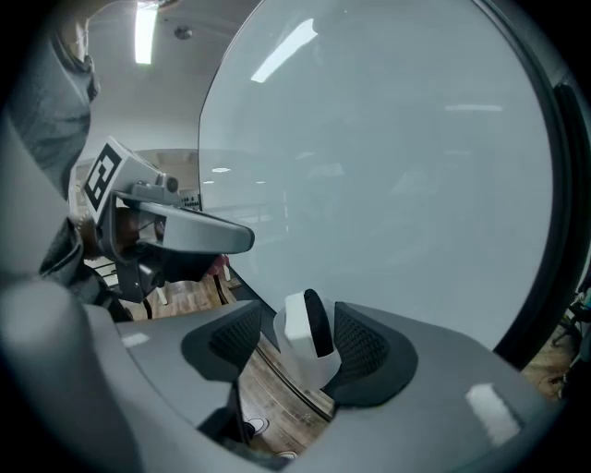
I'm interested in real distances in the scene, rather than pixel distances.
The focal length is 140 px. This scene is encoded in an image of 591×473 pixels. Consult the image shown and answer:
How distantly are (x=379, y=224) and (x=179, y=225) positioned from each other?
15.9 centimetres

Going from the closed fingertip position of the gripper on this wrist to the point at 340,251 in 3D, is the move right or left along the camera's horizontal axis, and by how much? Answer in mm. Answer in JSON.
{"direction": "right", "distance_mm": 52}

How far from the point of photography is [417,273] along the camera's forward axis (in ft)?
0.29

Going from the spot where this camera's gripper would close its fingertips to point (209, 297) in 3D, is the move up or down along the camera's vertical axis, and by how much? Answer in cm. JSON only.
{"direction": "down", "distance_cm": 71.6}

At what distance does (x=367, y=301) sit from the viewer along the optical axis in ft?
0.41

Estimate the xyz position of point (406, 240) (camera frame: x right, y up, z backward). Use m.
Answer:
(0.085, -0.004, -0.092)

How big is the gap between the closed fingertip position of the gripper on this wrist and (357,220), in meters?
0.09

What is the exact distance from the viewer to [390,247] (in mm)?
103

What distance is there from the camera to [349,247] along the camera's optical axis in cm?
13.2

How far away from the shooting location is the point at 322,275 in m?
0.17

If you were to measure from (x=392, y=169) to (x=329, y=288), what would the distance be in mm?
140

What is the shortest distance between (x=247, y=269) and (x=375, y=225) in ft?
1.09

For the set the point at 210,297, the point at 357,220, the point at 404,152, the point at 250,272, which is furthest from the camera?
the point at 210,297

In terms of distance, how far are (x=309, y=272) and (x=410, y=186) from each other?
0.477ft

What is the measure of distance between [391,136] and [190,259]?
21.1 cm

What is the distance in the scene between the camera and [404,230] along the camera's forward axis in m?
0.09

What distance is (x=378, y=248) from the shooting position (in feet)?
0.36

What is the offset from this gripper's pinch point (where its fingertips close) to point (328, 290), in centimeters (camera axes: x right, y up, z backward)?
(4.5, -1.5, -5.6)

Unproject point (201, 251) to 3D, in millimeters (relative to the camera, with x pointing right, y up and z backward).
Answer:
(-75, -13, -98)

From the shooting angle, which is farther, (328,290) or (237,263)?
(237,263)

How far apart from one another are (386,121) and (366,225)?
0.09 metres

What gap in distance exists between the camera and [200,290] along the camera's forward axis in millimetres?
1581

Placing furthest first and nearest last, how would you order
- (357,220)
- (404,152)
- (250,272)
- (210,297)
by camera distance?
1. (210,297)
2. (250,272)
3. (357,220)
4. (404,152)

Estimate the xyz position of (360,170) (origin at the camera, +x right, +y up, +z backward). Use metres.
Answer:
(0.055, 0.056, -0.109)

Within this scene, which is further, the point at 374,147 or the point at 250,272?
the point at 250,272

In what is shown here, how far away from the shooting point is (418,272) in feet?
0.28

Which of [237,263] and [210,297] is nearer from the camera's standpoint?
[237,263]
